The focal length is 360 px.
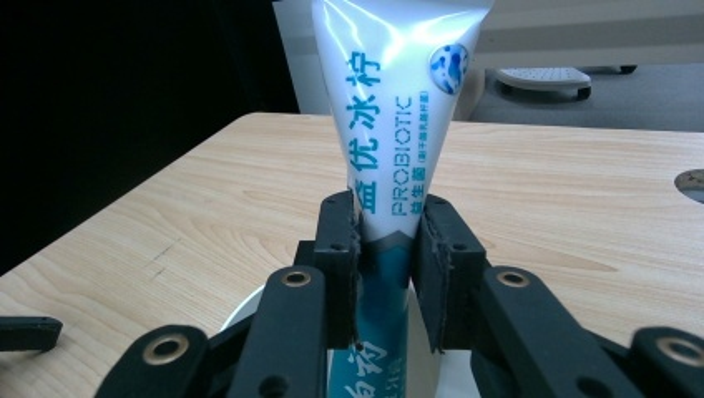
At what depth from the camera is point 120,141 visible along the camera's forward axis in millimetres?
1210

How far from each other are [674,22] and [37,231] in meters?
1.92

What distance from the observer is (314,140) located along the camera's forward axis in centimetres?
45.4

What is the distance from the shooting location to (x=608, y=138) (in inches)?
13.21

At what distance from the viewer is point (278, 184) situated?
381mm

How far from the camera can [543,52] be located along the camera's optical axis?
117.3 centimetres

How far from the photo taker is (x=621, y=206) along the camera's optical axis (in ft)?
0.86

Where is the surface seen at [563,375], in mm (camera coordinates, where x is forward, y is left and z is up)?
(47, -28, -23)

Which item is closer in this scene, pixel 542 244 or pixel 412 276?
pixel 412 276

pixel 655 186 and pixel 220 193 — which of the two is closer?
pixel 655 186

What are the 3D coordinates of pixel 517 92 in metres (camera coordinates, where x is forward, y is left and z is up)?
(1.799, -0.830, 0.534)

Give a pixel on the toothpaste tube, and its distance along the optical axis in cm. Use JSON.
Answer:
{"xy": [391, 156], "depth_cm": 8.0}

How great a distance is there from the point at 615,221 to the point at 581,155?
0.297 ft

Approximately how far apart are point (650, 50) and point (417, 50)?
135.9 cm

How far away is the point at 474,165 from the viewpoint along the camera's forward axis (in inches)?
13.42

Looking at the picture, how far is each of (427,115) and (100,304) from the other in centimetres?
31.9

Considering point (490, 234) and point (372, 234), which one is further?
point (490, 234)

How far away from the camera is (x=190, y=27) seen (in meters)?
1.31
